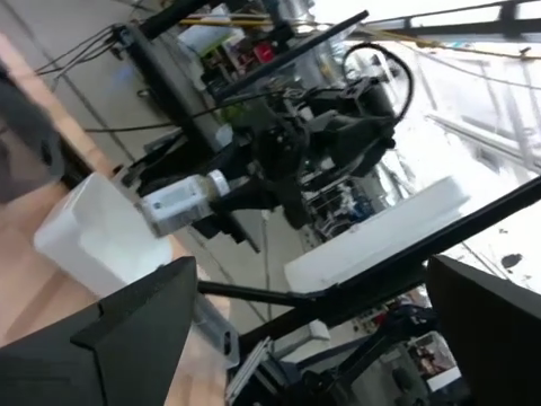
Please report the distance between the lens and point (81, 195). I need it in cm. 56.7 centimeters
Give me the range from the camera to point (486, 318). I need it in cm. 7.8 centimeters
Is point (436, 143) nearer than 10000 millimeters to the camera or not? Yes
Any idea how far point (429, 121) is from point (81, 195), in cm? 474.8 centimeters
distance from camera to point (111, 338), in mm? 64 millimeters
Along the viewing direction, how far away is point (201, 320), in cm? 75.8 centimeters
